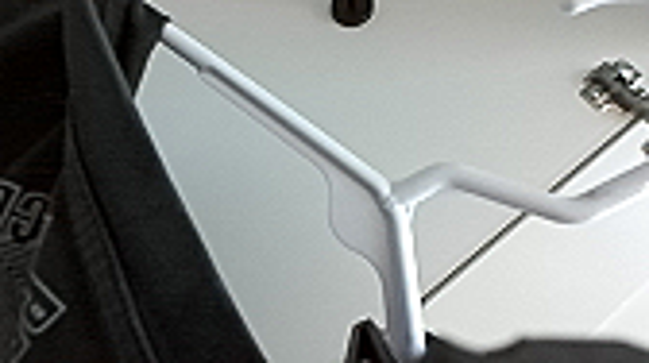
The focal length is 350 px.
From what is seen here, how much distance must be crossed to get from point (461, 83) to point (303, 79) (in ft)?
0.495

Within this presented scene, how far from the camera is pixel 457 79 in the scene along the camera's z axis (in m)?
0.329

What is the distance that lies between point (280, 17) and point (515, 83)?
0.776ft

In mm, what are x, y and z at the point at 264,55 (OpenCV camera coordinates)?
(-52, -128, 328)

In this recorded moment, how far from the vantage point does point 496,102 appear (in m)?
0.330

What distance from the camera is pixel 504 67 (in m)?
0.331

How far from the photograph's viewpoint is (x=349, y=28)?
1.098 feet

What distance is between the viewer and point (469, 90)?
1.080 feet

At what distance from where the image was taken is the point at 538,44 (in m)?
0.335

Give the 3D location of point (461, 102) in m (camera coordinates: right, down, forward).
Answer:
(0.136, -0.085, 0.331)

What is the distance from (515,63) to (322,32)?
0.619 feet

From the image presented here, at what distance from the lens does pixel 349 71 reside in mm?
329

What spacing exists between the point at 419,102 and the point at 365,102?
52mm

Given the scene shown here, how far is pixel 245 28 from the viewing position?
331mm
